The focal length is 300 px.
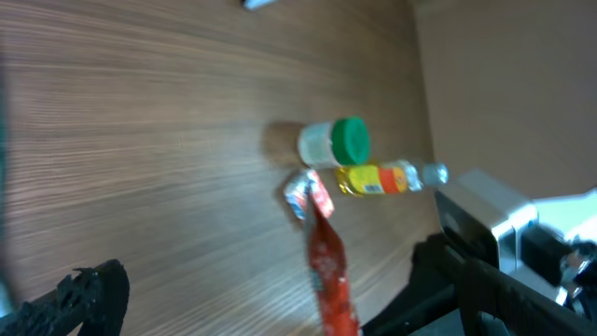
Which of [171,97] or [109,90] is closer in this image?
[109,90]

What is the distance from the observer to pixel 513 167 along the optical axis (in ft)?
2.590

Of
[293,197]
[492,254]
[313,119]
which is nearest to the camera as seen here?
[492,254]

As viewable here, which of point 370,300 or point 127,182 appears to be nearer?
point 127,182

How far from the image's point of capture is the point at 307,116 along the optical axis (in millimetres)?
460

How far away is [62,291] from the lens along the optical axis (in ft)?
0.231

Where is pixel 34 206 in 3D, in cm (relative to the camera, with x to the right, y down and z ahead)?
(-19.2, 2.8, 21.8)

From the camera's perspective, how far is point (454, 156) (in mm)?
867

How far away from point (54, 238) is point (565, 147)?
97.4cm

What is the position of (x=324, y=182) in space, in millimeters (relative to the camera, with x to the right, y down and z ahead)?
(40, 22, 482)

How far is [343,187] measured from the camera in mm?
509

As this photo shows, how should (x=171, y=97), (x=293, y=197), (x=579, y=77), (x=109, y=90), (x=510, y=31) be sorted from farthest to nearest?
1. (x=510, y=31)
2. (x=579, y=77)
3. (x=293, y=197)
4. (x=171, y=97)
5. (x=109, y=90)

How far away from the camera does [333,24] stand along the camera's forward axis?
1.759ft

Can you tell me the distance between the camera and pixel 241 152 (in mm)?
362

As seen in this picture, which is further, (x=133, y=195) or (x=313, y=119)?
(x=313, y=119)

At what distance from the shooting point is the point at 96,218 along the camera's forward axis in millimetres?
246

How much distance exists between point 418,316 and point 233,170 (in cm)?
24.5

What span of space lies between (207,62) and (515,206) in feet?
1.035

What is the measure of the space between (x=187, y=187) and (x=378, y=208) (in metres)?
0.411

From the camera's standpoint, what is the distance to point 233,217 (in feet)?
1.139

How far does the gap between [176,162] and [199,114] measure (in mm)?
59

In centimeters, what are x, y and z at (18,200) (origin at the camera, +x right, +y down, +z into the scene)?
(-19.8, 2.2, 21.1)

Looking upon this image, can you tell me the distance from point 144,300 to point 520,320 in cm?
28.6
